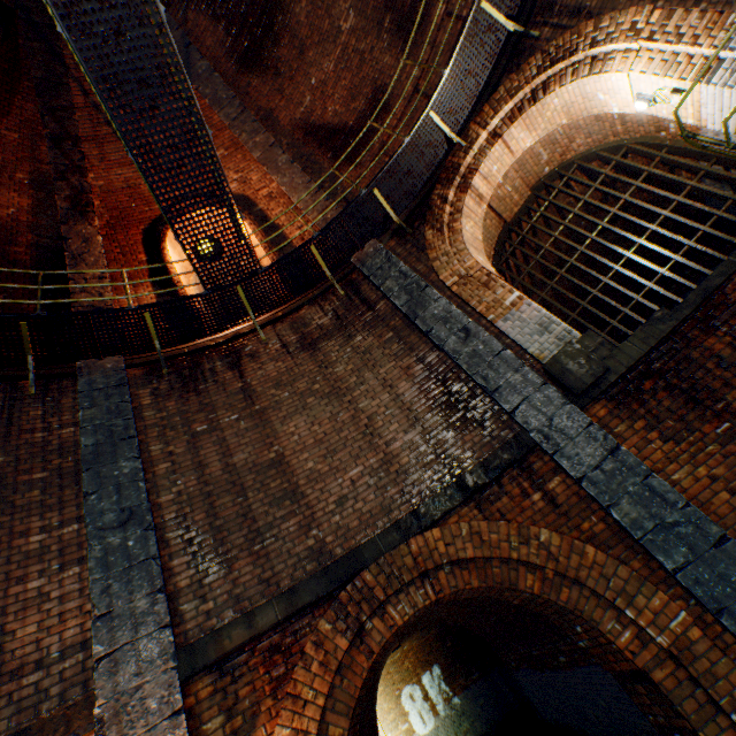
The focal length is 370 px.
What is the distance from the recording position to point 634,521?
402 cm

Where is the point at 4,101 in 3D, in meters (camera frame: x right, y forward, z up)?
(-7.85, 7.94, 5.75)

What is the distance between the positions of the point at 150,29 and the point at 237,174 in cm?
532

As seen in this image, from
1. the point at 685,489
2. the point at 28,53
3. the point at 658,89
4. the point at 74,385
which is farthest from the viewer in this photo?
the point at 28,53

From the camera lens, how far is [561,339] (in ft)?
17.6

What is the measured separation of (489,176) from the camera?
7215 millimetres

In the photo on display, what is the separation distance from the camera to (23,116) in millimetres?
8109

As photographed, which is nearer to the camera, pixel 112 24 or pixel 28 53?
pixel 112 24

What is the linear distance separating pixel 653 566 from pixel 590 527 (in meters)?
0.64

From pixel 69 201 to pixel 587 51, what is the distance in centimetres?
1029

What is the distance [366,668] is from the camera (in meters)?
3.95

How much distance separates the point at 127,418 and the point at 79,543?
1851mm

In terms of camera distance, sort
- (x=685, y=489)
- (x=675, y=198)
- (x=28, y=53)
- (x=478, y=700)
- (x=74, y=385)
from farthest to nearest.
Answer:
(x=478, y=700), (x=28, y=53), (x=675, y=198), (x=74, y=385), (x=685, y=489)

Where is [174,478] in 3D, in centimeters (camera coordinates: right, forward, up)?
(-279, 530, -160)

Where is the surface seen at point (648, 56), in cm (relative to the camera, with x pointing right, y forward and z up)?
(387, 508, 430)

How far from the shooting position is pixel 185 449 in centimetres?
567

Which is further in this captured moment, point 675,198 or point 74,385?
point 675,198

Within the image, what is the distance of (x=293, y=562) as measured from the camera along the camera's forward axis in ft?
15.2

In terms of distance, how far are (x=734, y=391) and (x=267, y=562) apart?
5.82 m

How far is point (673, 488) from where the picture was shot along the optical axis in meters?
3.99

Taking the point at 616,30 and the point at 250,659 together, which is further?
the point at 616,30

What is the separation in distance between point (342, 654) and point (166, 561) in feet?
7.77

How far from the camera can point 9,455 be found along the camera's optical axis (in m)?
4.94
